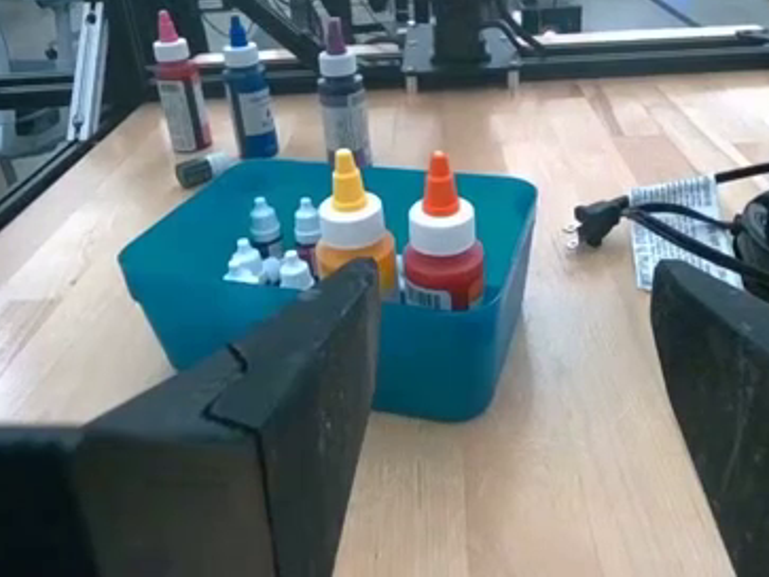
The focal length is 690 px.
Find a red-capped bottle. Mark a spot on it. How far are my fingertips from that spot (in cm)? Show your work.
Where the fingertips would meet: pixel (520, 315), depth ≈ 10.9 cm
Red-capped bottle: pixel (441, 257), depth ≈ 27.1 cm
Ahead = object depth − fingertip depth = 27.1 − 10.9 = 16.2 cm
Right of the fingertips ≈ -1.5 cm
Down from the fingertips ≈ 0.5 cm
Distance = √(ahead² + right² + down²) = √(16.2² + (-1.5)² + 0.5²) = 16.3 cm
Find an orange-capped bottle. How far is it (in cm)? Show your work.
Location: (356, 238)
Opposite edges: (321, 225), (384, 221)
Size in the image = √((384 − 321)² + (225 − 221)²) = 63 px
True size ≈ 2.6 cm
Distance = focal length × true size / size in the image = 690 × 2.6 / 63 = 28.5 cm
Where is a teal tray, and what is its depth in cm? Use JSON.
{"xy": [441, 346], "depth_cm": 27.7}
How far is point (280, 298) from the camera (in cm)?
29.5
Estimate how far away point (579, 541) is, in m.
0.25
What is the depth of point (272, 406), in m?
0.06
